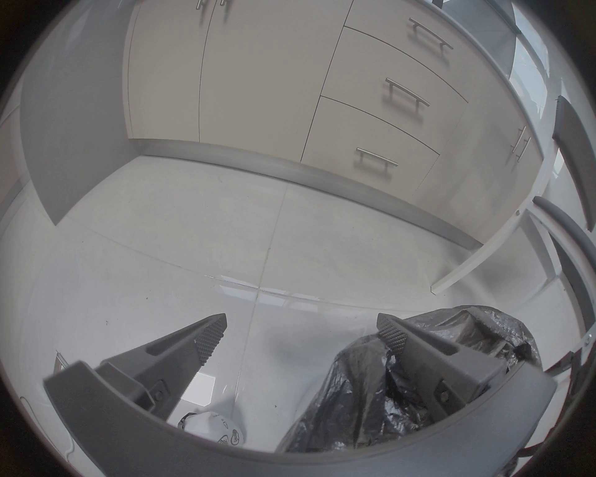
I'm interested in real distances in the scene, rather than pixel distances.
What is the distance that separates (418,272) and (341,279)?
0.33 meters

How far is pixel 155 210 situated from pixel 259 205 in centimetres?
31.6

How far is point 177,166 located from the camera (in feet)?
1.74

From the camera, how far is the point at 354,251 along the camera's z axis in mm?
457

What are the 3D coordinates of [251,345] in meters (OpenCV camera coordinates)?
(-0.079, 0.185, 0.239)

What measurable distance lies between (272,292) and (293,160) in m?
0.43

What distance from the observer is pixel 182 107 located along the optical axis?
1.231 feet

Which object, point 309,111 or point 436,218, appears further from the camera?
point 436,218

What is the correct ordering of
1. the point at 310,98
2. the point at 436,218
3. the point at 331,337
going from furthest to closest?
1. the point at 436,218
2. the point at 310,98
3. the point at 331,337

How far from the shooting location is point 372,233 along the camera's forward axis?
1.778ft

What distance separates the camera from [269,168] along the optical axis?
598 millimetres

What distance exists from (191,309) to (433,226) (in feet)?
3.38

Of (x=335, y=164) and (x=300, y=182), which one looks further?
(x=300, y=182)

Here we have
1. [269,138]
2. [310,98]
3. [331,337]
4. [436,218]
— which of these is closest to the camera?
[331,337]

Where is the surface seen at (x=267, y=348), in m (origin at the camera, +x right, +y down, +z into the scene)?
(-0.052, 0.191, 0.242)

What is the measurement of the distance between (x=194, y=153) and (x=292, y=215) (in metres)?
0.51

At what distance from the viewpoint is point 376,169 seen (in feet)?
1.64

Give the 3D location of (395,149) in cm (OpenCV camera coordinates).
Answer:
(32.0, -29.3, 43.8)

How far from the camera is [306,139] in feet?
1.51

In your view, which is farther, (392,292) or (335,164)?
(335,164)

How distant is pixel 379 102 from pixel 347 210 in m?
0.39

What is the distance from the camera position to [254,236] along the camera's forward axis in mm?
403

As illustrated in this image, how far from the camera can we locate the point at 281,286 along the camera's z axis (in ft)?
1.08
